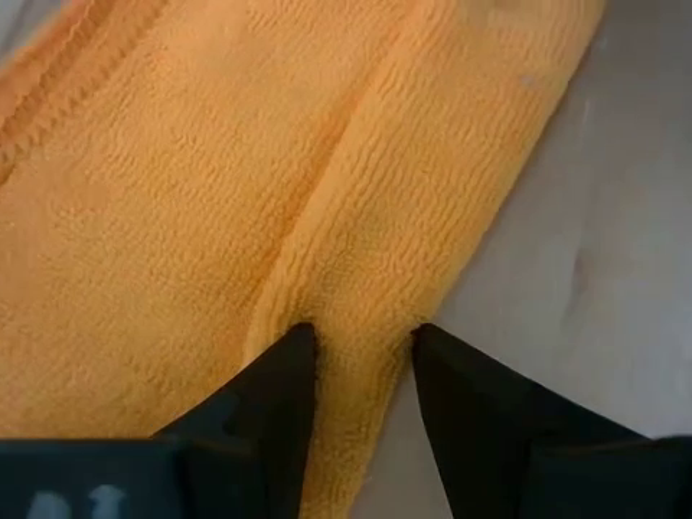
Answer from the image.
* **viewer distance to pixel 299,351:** 8.9 centimeters
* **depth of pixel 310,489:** 10.2 centimeters
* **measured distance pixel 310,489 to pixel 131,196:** 8.3 centimeters
